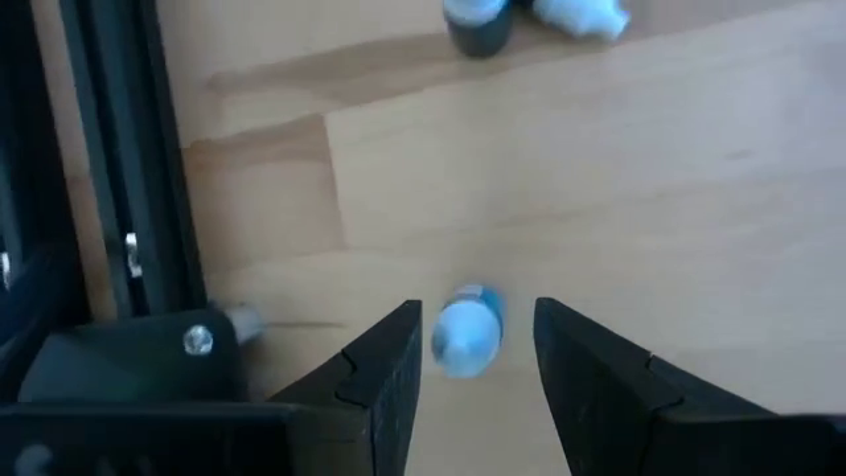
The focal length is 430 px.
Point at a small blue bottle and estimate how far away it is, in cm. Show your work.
Location: (465, 329)
Edge pixels: (433, 329), (503, 333)
Apparent span = √((503 - 433)² + (333 - 329)²) = 70 px
Physical span ≈ 1.9 cm
Depth = focal length × physical span / apparent span = 430 × 1.9 / 70 = 11.7 cm
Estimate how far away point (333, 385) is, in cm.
6.2
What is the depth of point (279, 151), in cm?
14.9
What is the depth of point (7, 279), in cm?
14.5
